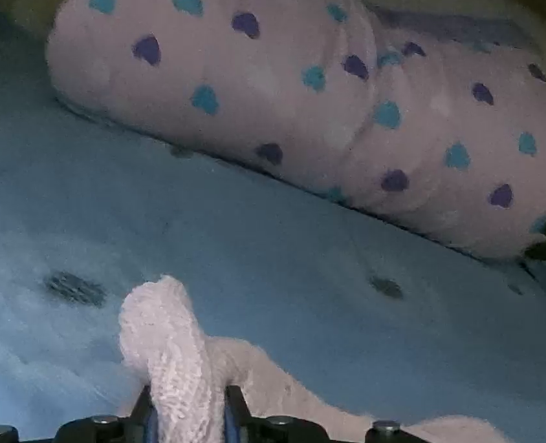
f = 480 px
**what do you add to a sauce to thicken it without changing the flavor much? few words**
A cornstarch slurry

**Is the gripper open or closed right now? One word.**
Closed

**How do the point at x=93, y=166 and the point at x=174, y=370 compare, which is closer to the camera?**
the point at x=174, y=370

**How far does the point at x=174, y=270 lie from the point of view of this shot, in m?**
0.399 metres

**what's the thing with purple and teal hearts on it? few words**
A pillow or bundled fabric

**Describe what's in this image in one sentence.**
A gripper at the bottom edge holds a fuzzy pale pink cloth over a blue surface with dark spots, with a pale pink heart-print pillow or roll of fabric behind it.

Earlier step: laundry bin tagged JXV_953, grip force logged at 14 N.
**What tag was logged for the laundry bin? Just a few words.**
JXV_953

**how far away is the point at x=13, y=415 from the camera in this shot
Report lengths in m.**
0.200 metres

**What's the depth of the point at x=46, y=155 in this frame, in m?**
0.526 metres

